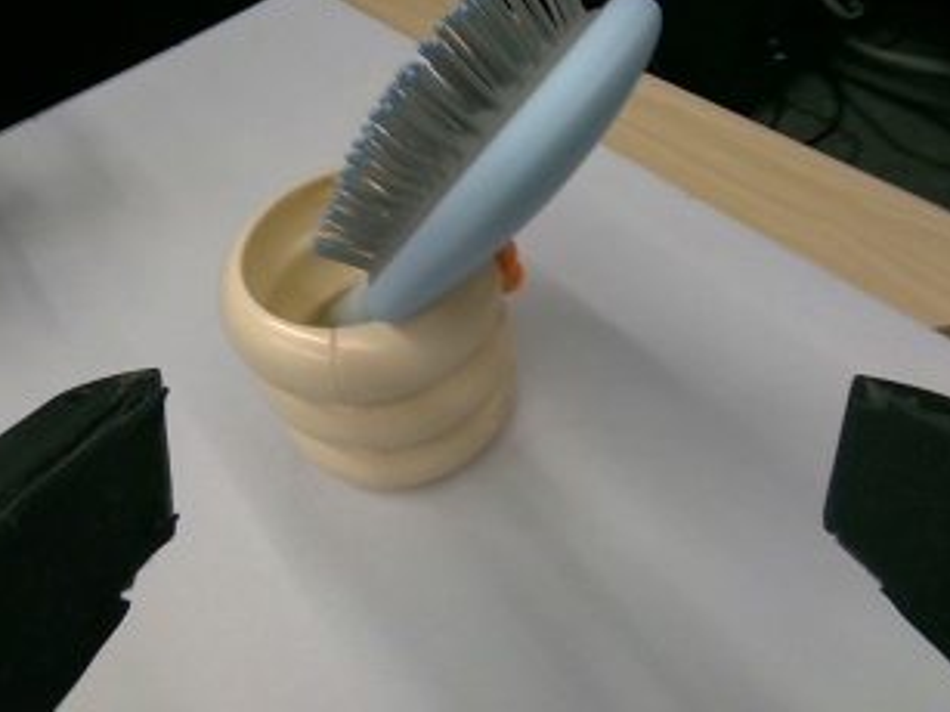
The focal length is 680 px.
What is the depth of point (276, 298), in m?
0.250
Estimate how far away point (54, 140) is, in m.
0.486
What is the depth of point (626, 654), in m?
0.230
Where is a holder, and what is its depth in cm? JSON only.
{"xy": [372, 376], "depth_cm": 21.2}
